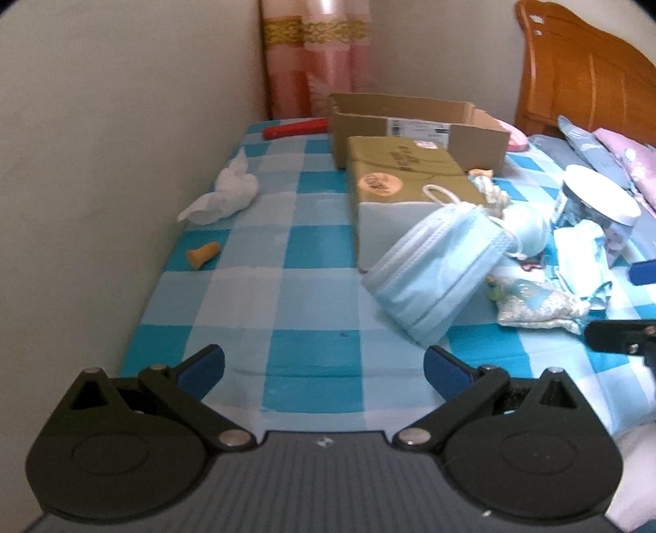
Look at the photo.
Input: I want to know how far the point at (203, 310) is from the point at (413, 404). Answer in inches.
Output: 6.0 inches
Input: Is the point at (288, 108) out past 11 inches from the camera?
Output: yep
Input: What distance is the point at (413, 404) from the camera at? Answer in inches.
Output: 5.9 inches
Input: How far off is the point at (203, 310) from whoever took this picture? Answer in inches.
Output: 8.1 inches
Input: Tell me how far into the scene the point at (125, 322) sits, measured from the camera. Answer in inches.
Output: 7.3 inches
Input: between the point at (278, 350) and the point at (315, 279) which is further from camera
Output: the point at (315, 279)
